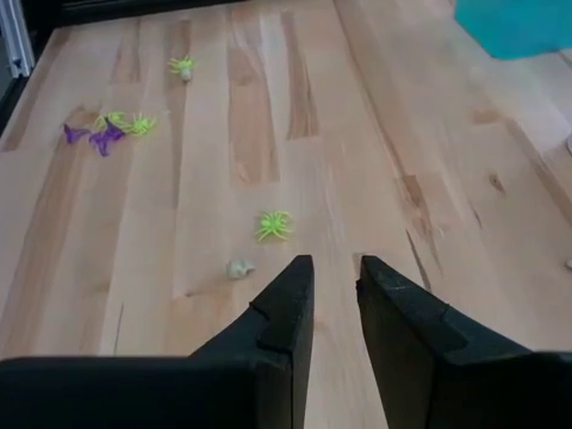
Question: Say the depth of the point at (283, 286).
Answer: 8 cm

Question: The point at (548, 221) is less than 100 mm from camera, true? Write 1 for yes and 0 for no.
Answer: 0

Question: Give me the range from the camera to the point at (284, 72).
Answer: 42 cm

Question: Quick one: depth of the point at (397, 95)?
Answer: 38 cm

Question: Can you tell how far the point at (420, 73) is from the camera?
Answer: 39 cm

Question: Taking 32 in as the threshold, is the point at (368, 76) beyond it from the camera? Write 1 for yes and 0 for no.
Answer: 0

